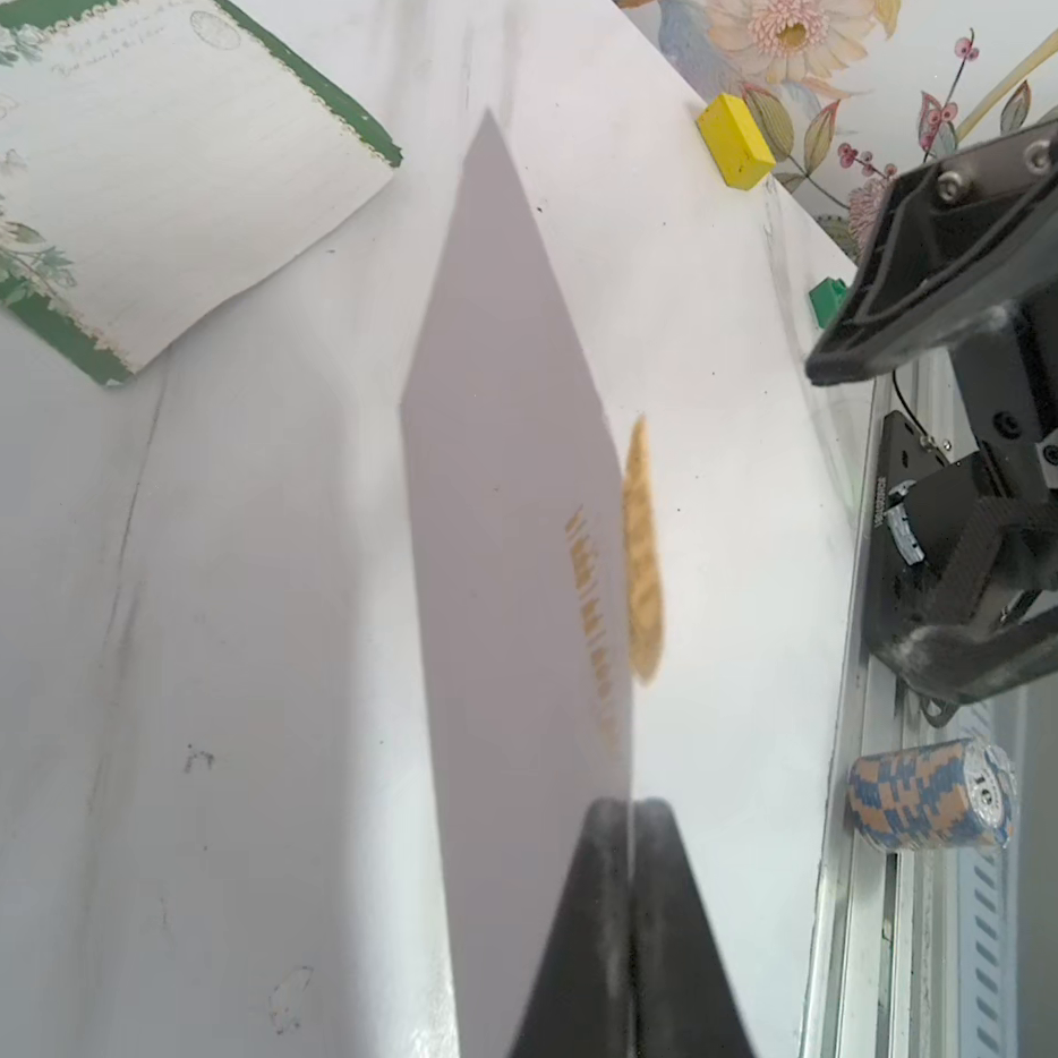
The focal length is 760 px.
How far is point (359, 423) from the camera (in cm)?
28.5
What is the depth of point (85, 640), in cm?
20.2
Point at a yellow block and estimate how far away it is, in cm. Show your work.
Position in the image: (726, 120)
Endpoints: (713, 101), (757, 183)
Apparent size = √((757 − 713)² + (183 − 101)²) = 93 px
True size ≈ 6.6 cm
Distance from the camera = focal length × true size / apparent size = 760 × 6.6 / 93 = 53.9 cm
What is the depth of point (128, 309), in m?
0.246
